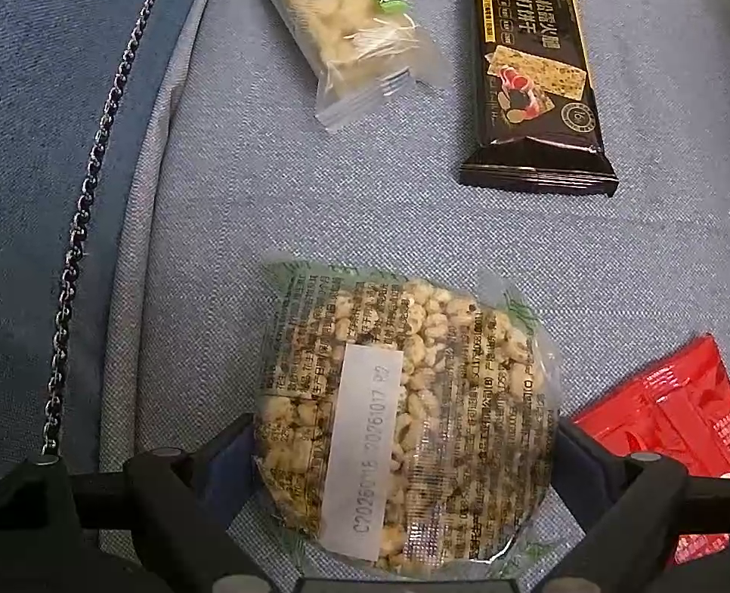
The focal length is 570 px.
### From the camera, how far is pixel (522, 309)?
173 mm

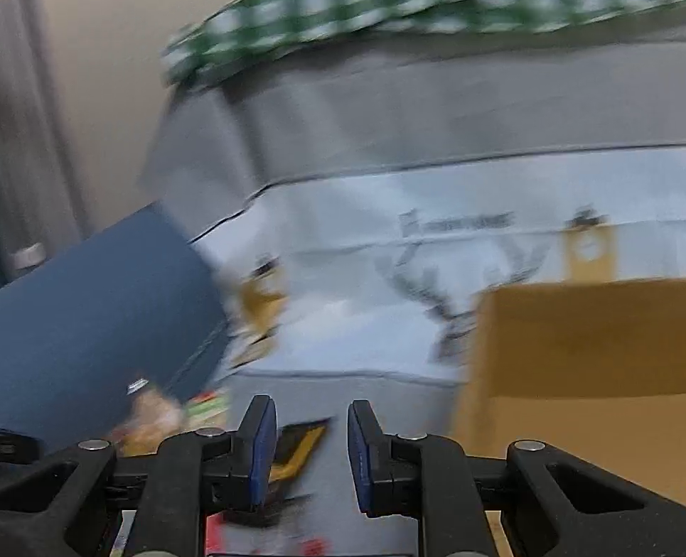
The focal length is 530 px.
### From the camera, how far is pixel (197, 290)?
560 mm

